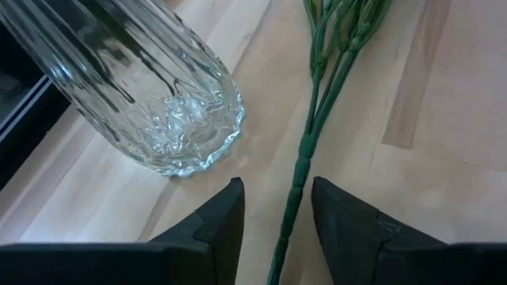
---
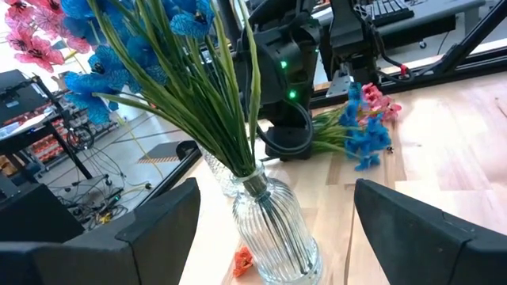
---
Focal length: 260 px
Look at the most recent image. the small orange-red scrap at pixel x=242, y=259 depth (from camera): 11.2 inches
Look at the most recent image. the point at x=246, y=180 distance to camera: 8.1 inches
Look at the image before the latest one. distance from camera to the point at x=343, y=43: 5.4 inches
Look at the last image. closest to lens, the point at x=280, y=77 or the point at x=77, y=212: The point at x=280, y=77
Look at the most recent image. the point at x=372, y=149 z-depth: 14.4 inches
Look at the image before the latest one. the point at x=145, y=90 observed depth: 4.1 inches
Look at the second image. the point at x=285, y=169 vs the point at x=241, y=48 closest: The point at x=241, y=48
